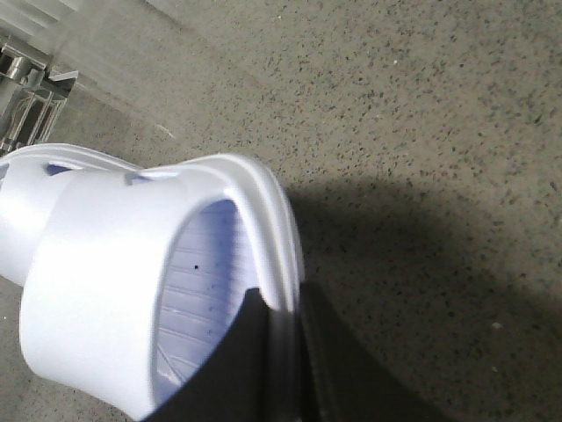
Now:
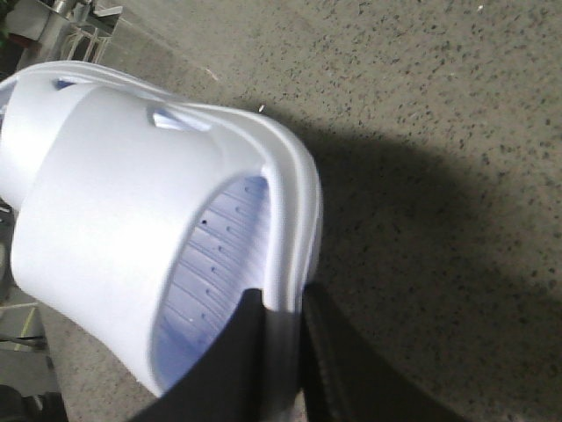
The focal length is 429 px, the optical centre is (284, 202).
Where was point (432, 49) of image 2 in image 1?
[360, 97]
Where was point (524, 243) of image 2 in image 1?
[445, 248]
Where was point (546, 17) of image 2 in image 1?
[445, 67]
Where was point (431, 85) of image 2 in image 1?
[362, 126]
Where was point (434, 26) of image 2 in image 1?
[360, 78]
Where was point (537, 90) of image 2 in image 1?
[444, 124]
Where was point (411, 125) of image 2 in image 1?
[348, 160]
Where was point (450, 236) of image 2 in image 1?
[386, 250]
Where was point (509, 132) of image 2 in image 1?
[426, 159]
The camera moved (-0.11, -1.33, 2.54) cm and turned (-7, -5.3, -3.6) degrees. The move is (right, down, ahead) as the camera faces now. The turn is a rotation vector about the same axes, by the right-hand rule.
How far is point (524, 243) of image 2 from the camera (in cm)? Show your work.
In image 1: (445, 248)
Lens distortion: small
Corrected for the turn = (445, 248) rotated by (7, 5.3, 3.6) degrees = (489, 208)
Parallax in x = 489 - 524 = -35 px
Pixels from centre = 489 - 284 = 205 px
Depth = (focal length × move right - pixels from centre × move ahead) / parallax = (429 × (-0.11) - 205 × 2.54) / (-35) = (-47.19 - 520.7) / (-35) = -567.89 / (-35) = 16.2 cm
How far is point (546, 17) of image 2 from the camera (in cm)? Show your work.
In image 1: (445, 67)
Lens distortion: small
Corrected for the turn = (445, 67) rotated by (7, 5.3, 3.6) degrees = (512, 12)
Parallax in x = 512 - 546 = -34 px
Pixels from centre = 512 - 284 = 228 px
Depth = (focal length × move right - pixels from centre × move ahead) / parallax = (429 × (-0.11) - 228 × 2.54) / (-34) = (-47.19 - 579.12) / (-34) = -626.31 / (-34) = 18.4 cm
